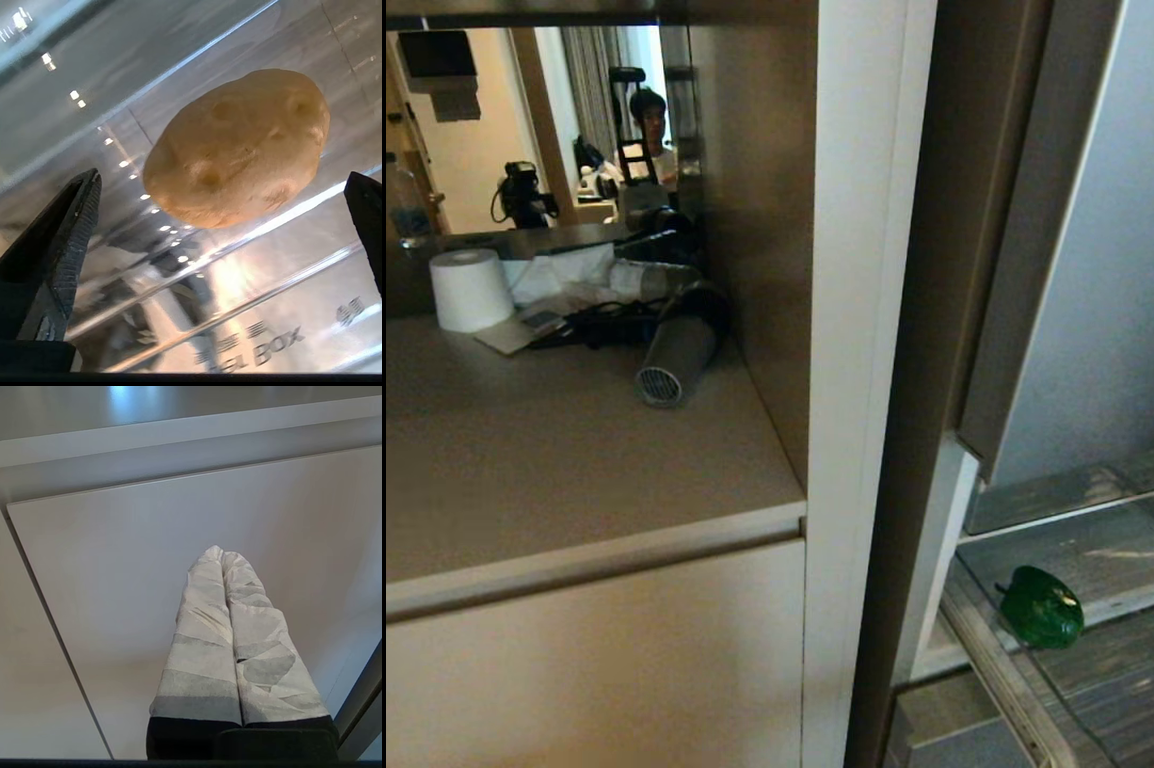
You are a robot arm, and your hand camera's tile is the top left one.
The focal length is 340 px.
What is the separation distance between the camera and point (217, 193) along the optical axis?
0.479 feet

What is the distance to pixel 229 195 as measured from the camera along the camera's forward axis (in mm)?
146

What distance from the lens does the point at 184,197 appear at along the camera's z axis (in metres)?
0.150

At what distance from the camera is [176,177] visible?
149 millimetres

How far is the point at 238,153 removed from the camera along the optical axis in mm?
139
